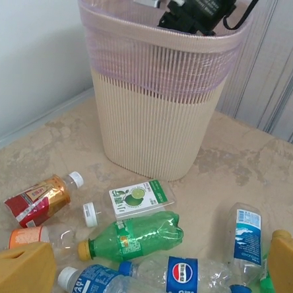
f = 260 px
Prompt: Is the tool tip left of the loose white cap seen at <90, 211>?
Response: No.

Prompt: teleop check: sideways distance from claw to the Pepsi bottle seen at <193, 277> (cm)? Answer in a sentence.
Response: The side offset from the fingertips to the Pepsi bottle seen at <193, 277> works out to 4.6cm to the right.

Prompt: The green bottle seen at <134, 238>: nearer than 17cm to the end effector's fingertips?
Response: No.

Prompt: How far forward until the jaws are level with the bin seen at <160, 112> (cm)? Answer in a sentence.
Response: Counting only the direction the gripper points, the bin seen at <160, 112> is ahead of the jaw tips by 32.5cm.

